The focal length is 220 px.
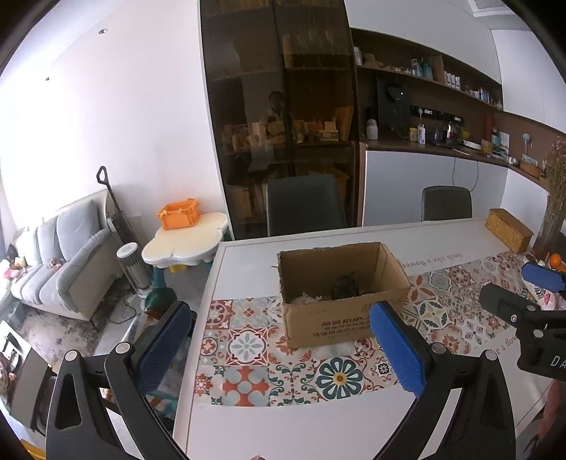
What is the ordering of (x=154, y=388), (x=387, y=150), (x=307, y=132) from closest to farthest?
(x=154, y=388), (x=387, y=150), (x=307, y=132)

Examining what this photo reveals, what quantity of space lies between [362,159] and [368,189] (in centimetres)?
18.1

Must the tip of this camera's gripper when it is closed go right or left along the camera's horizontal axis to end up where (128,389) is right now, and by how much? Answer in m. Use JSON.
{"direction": "left", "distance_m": 0.051}

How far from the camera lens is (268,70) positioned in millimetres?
923

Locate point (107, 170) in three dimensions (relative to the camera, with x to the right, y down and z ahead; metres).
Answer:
(-1.567, -0.634, 1.424)

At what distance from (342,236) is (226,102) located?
96.4 centimetres

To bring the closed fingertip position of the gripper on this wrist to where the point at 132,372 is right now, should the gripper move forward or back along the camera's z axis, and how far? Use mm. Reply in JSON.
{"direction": "back", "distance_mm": 73}

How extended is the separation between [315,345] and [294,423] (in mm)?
171

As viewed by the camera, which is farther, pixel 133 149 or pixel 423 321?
pixel 133 149

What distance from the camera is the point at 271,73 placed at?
0.942 meters

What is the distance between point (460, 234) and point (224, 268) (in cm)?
93.6

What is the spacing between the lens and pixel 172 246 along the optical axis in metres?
1.307

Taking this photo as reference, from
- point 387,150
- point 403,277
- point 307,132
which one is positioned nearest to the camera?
point 403,277

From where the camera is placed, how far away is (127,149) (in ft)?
4.483

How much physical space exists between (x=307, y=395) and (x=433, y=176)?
1399 mm

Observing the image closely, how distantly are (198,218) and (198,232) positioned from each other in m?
0.207

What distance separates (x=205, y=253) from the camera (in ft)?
4.032

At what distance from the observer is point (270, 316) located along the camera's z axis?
0.496 meters

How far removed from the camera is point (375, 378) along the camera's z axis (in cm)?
32.9

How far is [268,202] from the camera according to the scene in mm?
1032

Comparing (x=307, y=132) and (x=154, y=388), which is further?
(x=307, y=132)

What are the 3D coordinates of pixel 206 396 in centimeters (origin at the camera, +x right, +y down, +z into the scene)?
(-14.5, 30.3, 32.6)

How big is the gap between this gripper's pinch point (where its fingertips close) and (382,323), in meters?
0.063

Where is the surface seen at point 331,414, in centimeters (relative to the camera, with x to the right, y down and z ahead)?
(8.9, 30.5, 28.2)

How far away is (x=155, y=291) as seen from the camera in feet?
1.609

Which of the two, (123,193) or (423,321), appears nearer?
(423,321)

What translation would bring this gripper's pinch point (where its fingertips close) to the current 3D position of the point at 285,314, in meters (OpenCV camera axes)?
(0.008, 0.088, 0.217)
